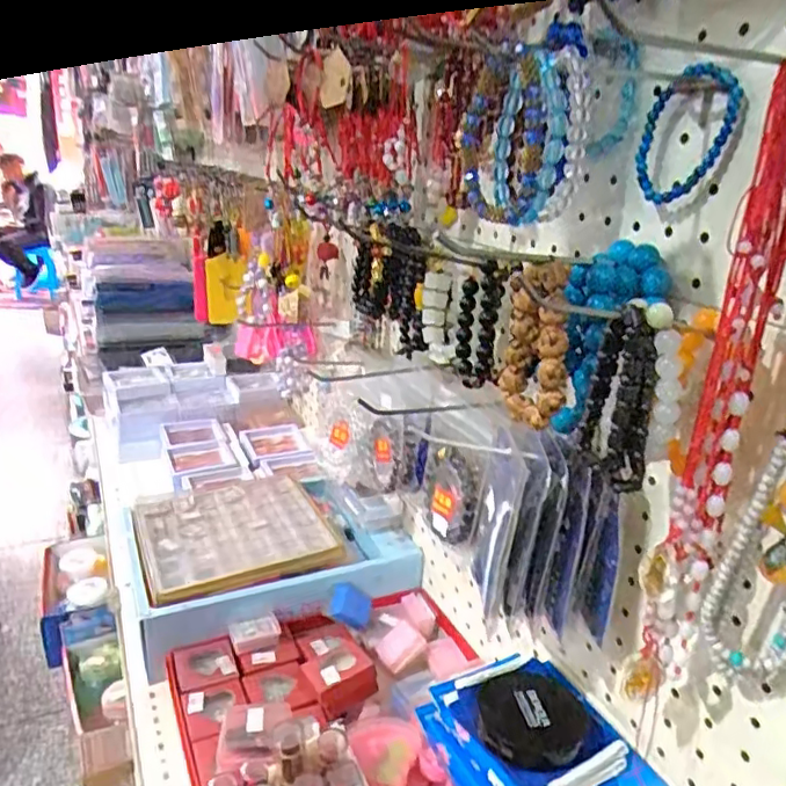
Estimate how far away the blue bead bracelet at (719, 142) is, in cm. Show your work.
Opposite edges: (720, 65), (651, 203)
True size ≈ 8.2 cm
Apparent size = √((720 - 651)² + (203 - 65)²) = 154 px
Focal length ≈ 660 px
Depth = focal length · true size / apparent size = 660 · 8.2 / 154 = 35.1 cm
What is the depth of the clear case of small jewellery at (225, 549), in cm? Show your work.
Opposite edges: (139, 560), (328, 518)
True size ≈ 21.1 cm
Apparent size = √((328 - 139)² + (560 - 518)²) = 194 px
Depth = focal length · true size / apparent size = 660 · 21.1 / 194 = 71.8 cm
